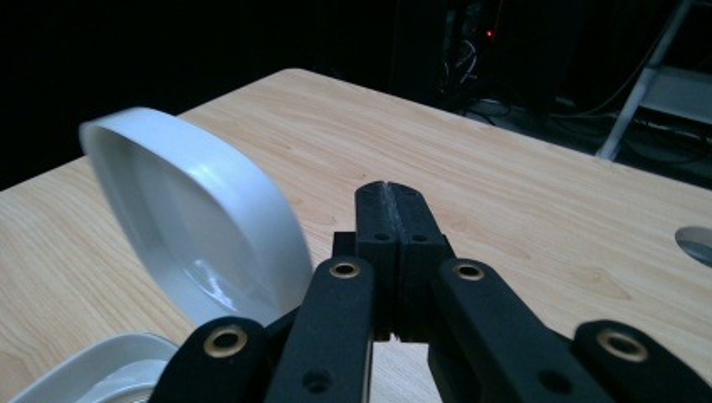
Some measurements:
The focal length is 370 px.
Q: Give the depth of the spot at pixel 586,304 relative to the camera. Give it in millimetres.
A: 248
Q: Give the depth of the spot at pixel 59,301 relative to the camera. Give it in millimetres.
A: 261
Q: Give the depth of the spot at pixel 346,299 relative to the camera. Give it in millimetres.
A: 65
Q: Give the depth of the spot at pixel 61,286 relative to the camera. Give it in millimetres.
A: 271
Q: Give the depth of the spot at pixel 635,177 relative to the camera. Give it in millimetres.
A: 352
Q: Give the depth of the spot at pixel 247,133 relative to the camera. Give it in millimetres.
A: 432
